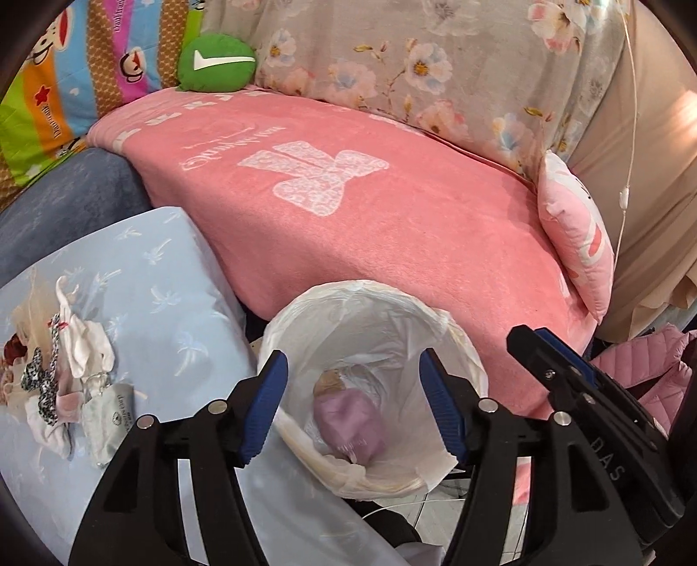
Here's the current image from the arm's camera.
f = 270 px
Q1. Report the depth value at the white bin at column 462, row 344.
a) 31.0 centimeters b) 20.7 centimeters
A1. a

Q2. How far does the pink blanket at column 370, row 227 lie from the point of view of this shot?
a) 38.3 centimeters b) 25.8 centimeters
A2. a

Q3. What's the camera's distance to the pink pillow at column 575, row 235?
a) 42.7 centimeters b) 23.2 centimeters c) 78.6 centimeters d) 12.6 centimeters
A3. a

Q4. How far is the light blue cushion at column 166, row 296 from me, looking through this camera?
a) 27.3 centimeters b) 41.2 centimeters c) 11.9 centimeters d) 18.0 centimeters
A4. a

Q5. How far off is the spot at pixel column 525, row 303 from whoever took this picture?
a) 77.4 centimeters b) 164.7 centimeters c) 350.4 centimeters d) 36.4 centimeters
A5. d

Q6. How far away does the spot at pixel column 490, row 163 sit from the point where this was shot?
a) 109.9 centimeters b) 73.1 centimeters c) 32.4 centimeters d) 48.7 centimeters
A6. b

